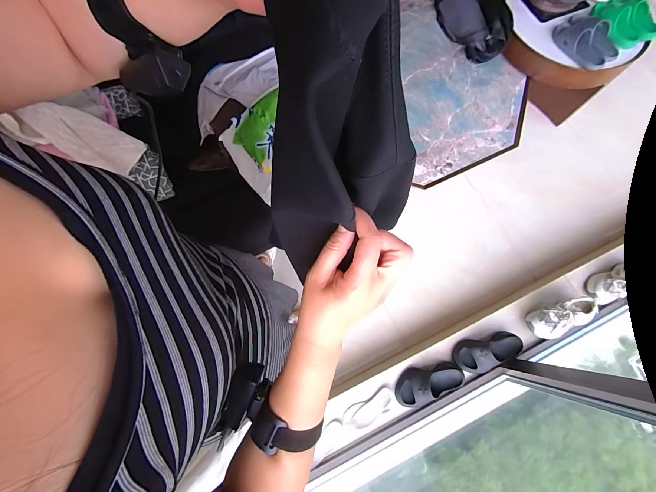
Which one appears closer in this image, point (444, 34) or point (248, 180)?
point (248, 180)

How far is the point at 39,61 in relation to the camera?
0.241 metres

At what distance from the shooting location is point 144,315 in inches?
8.04

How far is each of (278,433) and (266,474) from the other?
3.7cm

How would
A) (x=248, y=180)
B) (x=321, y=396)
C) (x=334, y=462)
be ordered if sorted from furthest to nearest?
(x=334, y=462) > (x=248, y=180) > (x=321, y=396)

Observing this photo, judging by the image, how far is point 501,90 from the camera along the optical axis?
141.0 centimetres

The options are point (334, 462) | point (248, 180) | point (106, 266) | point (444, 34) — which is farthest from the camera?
point (444, 34)

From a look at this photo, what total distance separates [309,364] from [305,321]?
0.043m

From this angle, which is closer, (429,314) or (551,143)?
(429,314)

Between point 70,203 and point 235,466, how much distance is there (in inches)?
11.31

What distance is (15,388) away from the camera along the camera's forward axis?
13.7 cm

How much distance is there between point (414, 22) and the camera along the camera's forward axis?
1489 mm

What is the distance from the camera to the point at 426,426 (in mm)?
1086

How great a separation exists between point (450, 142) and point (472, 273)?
652 mm

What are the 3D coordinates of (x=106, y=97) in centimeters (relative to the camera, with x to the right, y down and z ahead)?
(-77.7, -52.3, 99.9)

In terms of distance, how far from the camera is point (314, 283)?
0.879 ft

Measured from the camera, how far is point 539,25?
1366 millimetres

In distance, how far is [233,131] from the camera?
31.17 inches

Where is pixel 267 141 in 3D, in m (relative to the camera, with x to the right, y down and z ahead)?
(-0.162, -0.282, 0.764)

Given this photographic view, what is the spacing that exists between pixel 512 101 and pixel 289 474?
5.660 feet

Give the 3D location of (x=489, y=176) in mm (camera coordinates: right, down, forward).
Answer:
(856, -367, 1510)

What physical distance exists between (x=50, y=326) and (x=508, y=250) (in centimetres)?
175.4

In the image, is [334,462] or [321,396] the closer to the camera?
[321,396]
